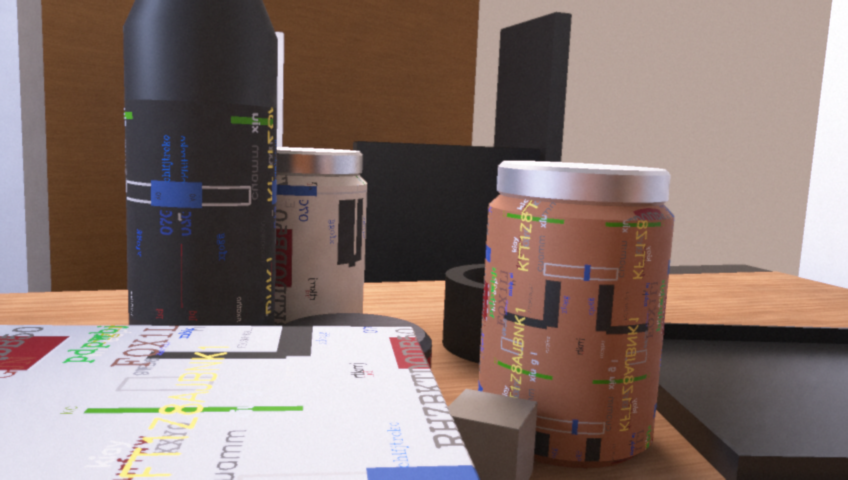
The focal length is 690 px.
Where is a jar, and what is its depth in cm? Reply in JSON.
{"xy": [578, 304], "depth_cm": 28.1}
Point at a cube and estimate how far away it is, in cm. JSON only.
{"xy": [497, 433], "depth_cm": 26.1}
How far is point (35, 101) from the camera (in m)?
1.938
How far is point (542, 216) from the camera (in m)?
0.282
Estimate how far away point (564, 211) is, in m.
0.280
